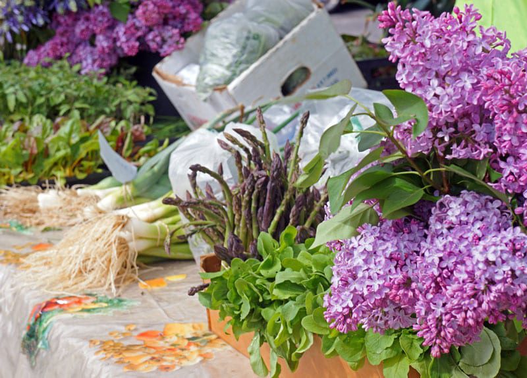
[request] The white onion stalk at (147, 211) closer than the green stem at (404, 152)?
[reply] No.
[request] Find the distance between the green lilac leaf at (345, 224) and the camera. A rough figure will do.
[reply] 97 cm.
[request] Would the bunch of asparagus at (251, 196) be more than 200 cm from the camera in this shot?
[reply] No.
